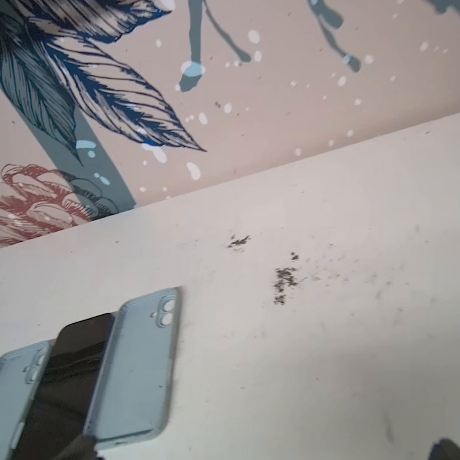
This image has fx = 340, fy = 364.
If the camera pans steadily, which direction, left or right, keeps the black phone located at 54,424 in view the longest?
left
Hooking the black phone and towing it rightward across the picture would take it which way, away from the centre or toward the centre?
toward the centre
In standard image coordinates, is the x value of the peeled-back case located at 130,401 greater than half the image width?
no
